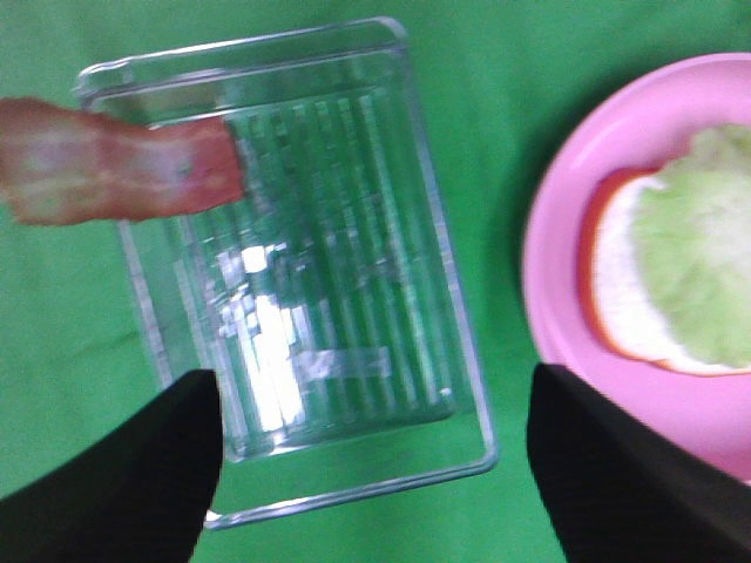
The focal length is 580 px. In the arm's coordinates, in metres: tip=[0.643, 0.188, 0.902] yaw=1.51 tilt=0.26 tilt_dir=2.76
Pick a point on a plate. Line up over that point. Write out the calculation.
Plate: at (645, 123)
Going straight down, the gripper lands at: (337, 279)
Offset right in the image ≈ 0.150 m
Offset up in the image ≈ 0.080 m
Image right, in the arm's axes = (cos(yaw), sin(yaw)) = (cos(1.51), sin(1.51)) = (0.061, 0.998)
Image up, in the arm's axes = (-sin(yaw), cos(yaw)) = (-0.998, 0.061)
Move = offset right × image right + offset up × image up = 0.150 × (0.061, 0.998) + 0.080 × (-0.998, 0.061) = (-0.071, 0.155) m
Goal = tip + move = (0.643, 0.188) + (-0.071, 0.155) = (0.572, 0.343) m
Length of the move = √((-0.071)² + 0.155²) = 0.170 m
Lined up before moving (within 0.02 m)? 0.170 ≥ 0.02, so no
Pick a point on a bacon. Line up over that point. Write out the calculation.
Bacon: at (74, 167)
Going straight down, the gripper lands at: (337, 279)
Offset right in the image ≈ -0.097 m
Offset up in the image ≈ 0.051 m
Image right, in the arm's axes = (cos(yaw), sin(yaw)) = (cos(1.51), sin(1.51)) = (0.061, 0.998)
Image up, in the arm's axes = (-sin(yaw), cos(yaw)) = (-0.998, 0.061)
Move = offset right × image right + offset up × image up = -0.097 × (0.061, 0.998) + 0.051 × (-0.998, 0.061) = (-0.057, -0.094) m
Goal = tip + move = (0.643, 0.188) + (-0.057, -0.094) = (0.586, 0.094) m
Length of the move = √((-0.057)² + (-0.094)²) = 0.110 m
Lined up before moving (within 0.02 m)? 0.110 ≥ 0.02, so no
